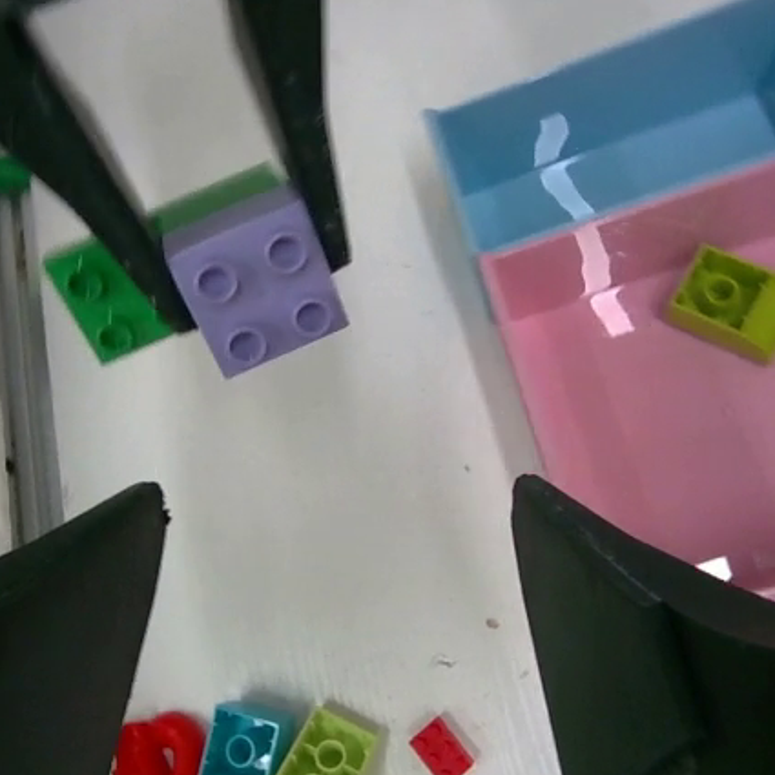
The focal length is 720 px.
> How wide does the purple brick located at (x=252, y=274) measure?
0.030 meters
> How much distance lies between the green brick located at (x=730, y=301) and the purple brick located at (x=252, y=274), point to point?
0.234 meters
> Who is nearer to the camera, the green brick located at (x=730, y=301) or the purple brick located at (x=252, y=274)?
the purple brick
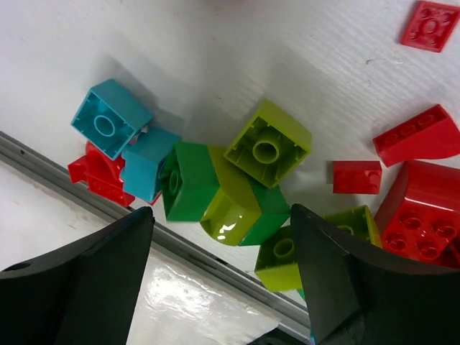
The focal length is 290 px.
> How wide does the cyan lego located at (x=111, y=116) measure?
0.032 meters
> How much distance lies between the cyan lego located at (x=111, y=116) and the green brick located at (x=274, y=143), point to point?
0.091 meters
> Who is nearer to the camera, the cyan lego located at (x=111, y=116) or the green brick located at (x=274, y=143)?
the green brick
